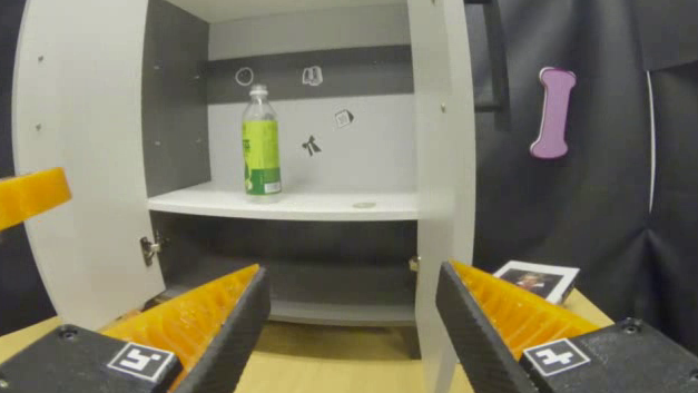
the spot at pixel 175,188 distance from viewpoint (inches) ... 27.7
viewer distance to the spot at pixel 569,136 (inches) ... 36.4
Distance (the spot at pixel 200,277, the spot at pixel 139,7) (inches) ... 26.8
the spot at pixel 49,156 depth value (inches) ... 14.3
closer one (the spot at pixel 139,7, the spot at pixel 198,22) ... spot at pixel 139,7
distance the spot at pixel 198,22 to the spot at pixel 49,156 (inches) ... 21.2
